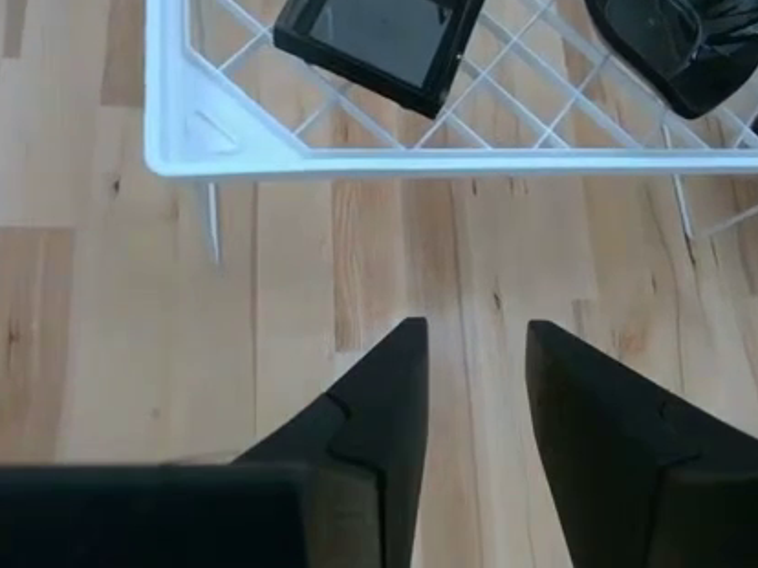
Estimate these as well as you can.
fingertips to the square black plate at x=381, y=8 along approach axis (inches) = 5
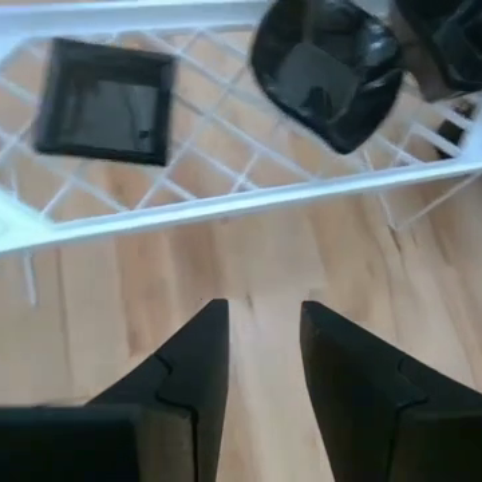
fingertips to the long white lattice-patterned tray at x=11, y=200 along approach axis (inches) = 4
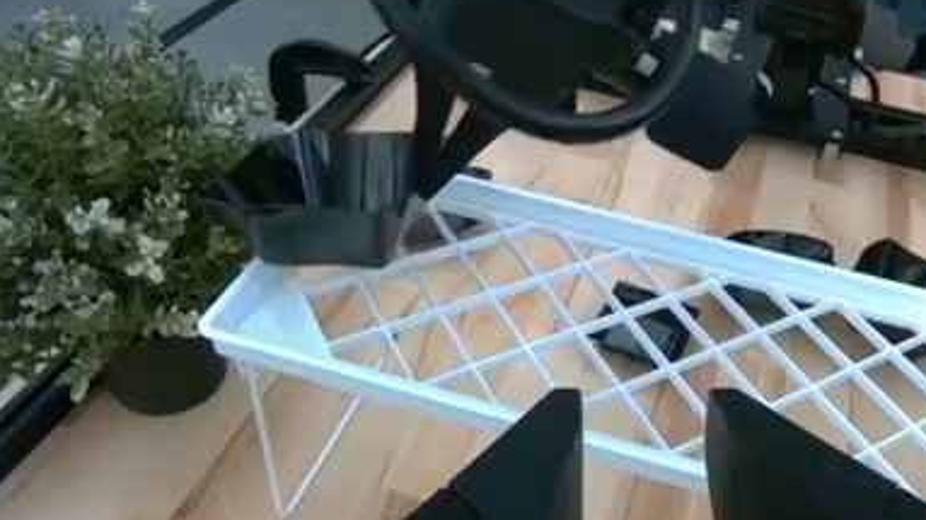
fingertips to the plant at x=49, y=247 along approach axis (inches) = 9
